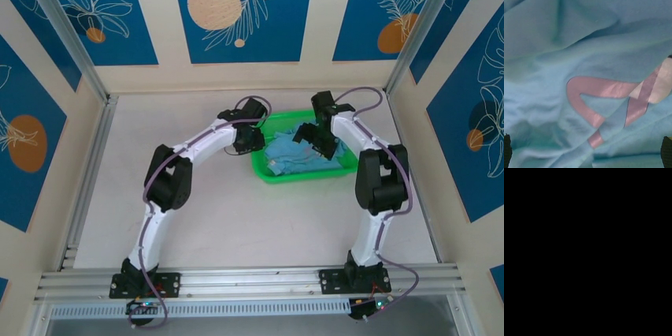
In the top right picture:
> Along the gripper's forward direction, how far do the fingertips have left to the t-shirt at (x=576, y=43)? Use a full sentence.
Depth-wise, along the approach, the t-shirt at (x=576, y=43) lies in front of the fingers by 71 millimeters.
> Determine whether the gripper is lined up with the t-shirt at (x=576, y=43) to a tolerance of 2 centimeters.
nope
